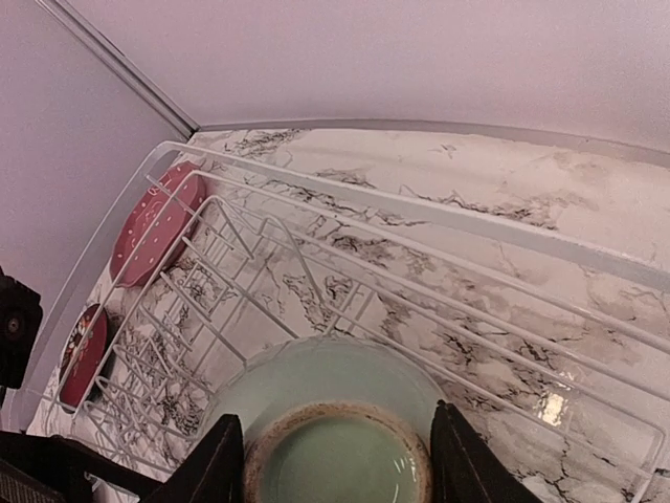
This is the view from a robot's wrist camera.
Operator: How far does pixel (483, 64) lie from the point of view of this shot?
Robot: The camera sees pixel (483, 64) at a depth of 216 mm.
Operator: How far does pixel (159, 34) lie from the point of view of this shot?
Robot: The camera sees pixel (159, 34) at a depth of 391 mm.
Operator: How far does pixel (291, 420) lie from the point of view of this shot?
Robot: The camera sees pixel (291, 420) at a depth of 90 mm.
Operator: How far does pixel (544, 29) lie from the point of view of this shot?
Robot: The camera sees pixel (544, 29) at a depth of 162 mm.
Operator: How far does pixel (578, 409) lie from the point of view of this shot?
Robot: The camera sees pixel (578, 409) at a depth of 134 mm.
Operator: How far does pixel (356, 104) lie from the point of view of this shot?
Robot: The camera sees pixel (356, 104) at a depth of 341 mm.
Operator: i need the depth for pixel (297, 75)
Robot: Pixel (297, 75) is at a depth of 350 mm.
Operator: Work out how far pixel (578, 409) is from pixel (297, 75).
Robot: The Euclidean distance from pixel (578, 409) to pixel (297, 75) measures 371 mm.
